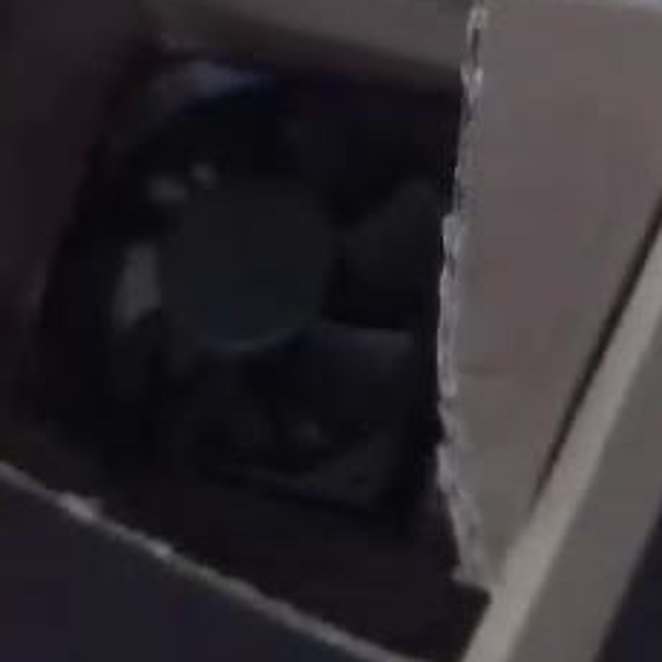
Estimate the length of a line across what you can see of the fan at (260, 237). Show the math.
Actual size ≈ 9.5 cm
Edge pixels: (225, 474), (284, 79)
Size in pixels = sqrt((284 - 225)^2 + (474 - 79)^2) = 399 px
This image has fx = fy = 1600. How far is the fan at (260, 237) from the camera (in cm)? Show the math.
Depth = focal length * actual size / size in pixels = 1600 * 9.5 / 399 = 38.1 cm
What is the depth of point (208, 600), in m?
0.35
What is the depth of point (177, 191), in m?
0.37
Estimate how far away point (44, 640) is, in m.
0.35
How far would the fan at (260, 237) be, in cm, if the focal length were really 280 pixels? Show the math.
Depth = focal length * actual size / size in pixels = 280 * 9.5 / 399 = 6.7 cm
